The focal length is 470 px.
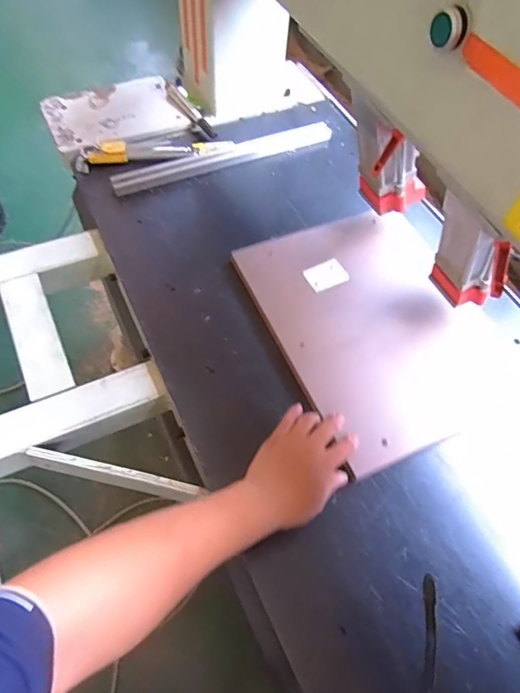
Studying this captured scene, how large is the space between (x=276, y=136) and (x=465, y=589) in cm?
79.3

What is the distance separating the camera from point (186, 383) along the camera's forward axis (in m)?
0.65

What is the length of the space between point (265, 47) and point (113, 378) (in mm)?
653

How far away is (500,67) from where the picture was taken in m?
0.35

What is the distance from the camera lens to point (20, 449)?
59.0cm

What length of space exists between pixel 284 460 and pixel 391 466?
0.16 m

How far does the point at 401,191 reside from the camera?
2.171 ft

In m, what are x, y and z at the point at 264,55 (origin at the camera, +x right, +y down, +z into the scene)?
(0.008, -0.533, 0.852)

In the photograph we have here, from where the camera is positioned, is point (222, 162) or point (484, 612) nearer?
point (484, 612)

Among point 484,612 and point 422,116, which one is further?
point 484,612

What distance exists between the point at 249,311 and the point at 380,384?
0.690ft

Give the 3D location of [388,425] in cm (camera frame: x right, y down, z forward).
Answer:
(16.4, 10.1, 59.5)

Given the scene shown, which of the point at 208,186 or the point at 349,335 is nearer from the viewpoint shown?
the point at 349,335

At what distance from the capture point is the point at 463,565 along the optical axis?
526 millimetres

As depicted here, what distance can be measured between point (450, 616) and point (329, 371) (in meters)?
0.31

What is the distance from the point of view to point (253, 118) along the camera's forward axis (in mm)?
923

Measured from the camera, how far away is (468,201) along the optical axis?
46.1 centimetres

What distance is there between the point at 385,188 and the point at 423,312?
0.19m

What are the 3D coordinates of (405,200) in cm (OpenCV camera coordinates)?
(21.6, -21.7, 68.8)

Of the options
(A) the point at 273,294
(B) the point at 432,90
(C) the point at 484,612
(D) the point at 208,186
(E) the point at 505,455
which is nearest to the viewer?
(B) the point at 432,90

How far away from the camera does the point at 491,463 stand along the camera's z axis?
1.927 ft

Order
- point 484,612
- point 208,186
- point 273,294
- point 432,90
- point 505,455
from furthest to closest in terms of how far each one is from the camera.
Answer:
point 208,186, point 273,294, point 505,455, point 484,612, point 432,90

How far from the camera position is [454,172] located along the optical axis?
0.46m
